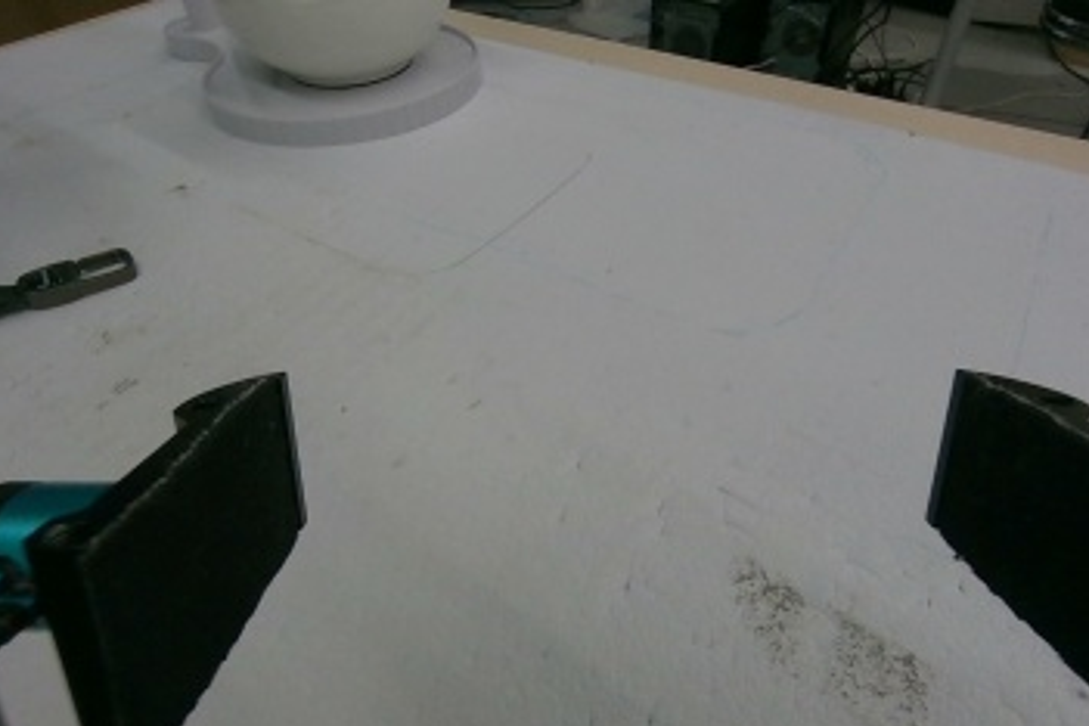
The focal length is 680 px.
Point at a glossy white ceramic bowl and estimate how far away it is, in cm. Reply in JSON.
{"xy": [339, 41], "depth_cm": 35.6}
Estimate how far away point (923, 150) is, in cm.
34.5
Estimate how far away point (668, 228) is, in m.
0.301
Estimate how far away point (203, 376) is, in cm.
24.3
